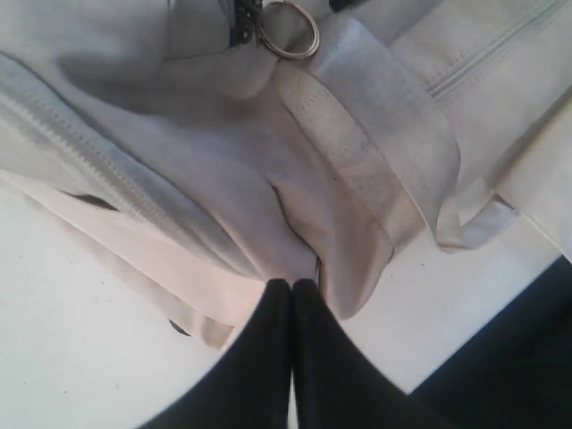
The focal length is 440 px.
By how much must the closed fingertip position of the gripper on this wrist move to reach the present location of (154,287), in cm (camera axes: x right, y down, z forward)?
(-7.9, 2.3, 14.4)

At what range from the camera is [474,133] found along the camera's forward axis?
0.25 meters

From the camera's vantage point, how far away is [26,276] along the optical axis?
26.7 cm

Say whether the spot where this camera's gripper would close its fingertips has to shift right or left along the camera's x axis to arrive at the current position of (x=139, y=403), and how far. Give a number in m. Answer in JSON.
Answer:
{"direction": "left", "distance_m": 0.087}

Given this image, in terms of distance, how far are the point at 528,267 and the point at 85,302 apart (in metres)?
0.28

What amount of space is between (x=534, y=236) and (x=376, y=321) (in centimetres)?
11.6

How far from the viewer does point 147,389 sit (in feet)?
0.87

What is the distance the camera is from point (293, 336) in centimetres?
9.1

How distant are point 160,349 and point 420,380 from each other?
160mm

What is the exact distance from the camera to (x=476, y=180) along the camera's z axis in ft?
0.86

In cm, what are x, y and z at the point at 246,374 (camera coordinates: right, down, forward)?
(-0.6, 3.0, 7.3)

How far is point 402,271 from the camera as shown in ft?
0.91

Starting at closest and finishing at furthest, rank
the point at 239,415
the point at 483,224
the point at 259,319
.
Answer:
the point at 239,415 < the point at 259,319 < the point at 483,224

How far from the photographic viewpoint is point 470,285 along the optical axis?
280 mm

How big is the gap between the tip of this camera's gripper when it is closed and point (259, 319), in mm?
28

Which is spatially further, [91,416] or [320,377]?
[91,416]

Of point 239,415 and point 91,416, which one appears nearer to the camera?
point 239,415

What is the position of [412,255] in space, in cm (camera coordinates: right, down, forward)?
(8.1, 3.8, 28.0)

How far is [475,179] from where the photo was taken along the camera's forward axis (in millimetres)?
262

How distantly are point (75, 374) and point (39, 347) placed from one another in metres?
0.03

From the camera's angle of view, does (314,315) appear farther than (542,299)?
No

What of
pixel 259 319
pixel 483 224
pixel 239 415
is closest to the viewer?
pixel 239 415

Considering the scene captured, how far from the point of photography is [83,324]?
266 mm

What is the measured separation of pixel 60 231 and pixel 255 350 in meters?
0.23

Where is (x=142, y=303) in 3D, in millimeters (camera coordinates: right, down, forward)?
(-86, 66, 270)

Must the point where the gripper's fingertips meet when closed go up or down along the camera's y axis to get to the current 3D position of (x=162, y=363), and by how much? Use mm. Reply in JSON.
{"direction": "down", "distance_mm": 70}

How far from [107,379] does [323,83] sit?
211mm
